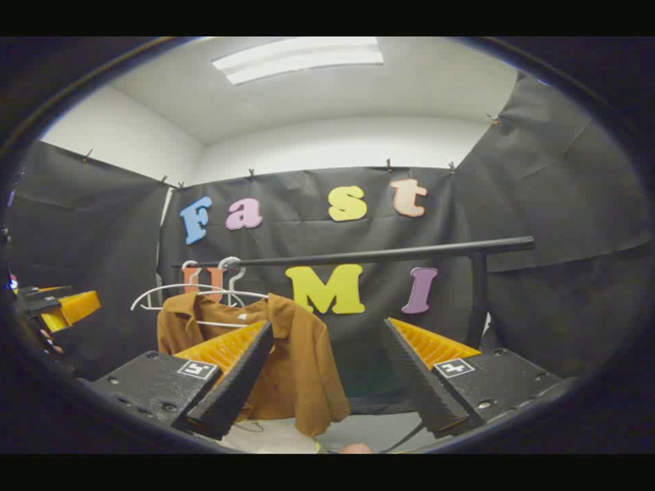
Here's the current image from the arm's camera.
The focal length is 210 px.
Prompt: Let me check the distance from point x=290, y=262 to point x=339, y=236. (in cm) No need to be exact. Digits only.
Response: 69

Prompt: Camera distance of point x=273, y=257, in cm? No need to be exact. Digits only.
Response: 98

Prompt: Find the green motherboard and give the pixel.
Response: green motherboard not visible

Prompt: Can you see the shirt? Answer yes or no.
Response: yes

